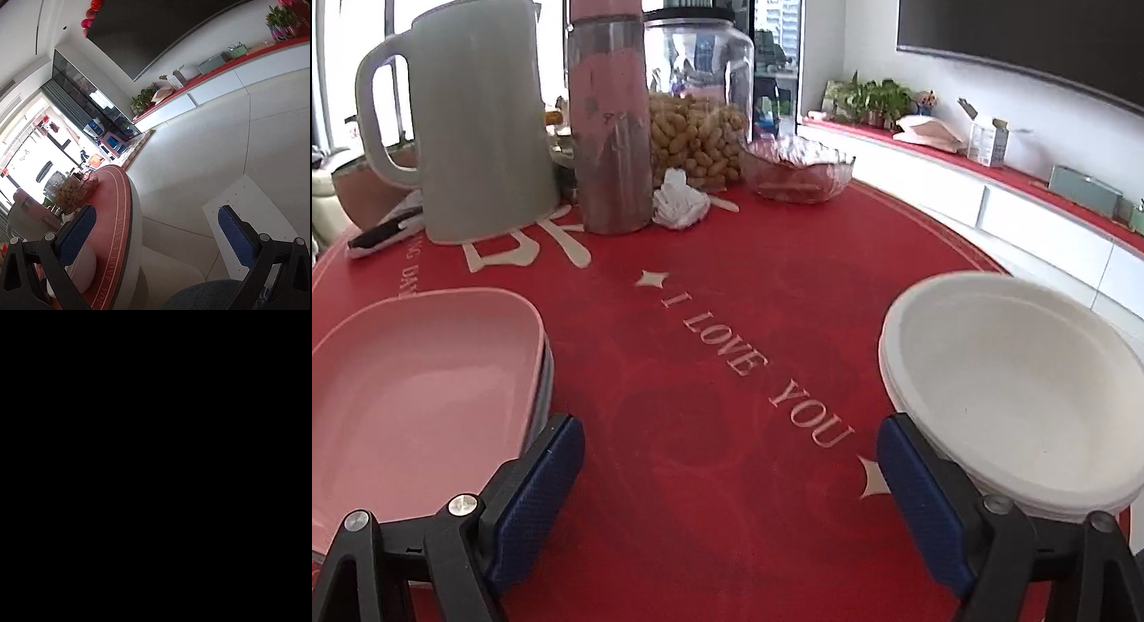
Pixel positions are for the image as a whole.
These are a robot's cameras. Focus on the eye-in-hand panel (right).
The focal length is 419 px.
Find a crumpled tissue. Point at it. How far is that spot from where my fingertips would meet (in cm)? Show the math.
Where the fingertips would meet: at (729, 415), depth ≈ 13.1 cm
Crumpled tissue: at (681, 203), depth ≈ 34.8 cm
Ahead = object depth - fingertip depth = 34.8 - 13.1 = 21.7 cm
Right of the fingertips ≈ -4.2 cm
Down from the fingertips ≈ -12.3 cm
Distance = √(ahead² + right² + down²) = √(21.7² + (-4.2)² + (-12.3)²) = 25.3 cm
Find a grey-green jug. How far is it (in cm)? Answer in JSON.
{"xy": [481, 115], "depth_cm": 30.4}
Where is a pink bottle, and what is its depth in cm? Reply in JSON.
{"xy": [610, 102], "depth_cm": 28.1}
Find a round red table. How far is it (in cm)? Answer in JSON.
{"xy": [713, 359], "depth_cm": 20.9}
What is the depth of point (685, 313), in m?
0.245
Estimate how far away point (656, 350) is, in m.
0.216
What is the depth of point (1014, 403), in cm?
16.3
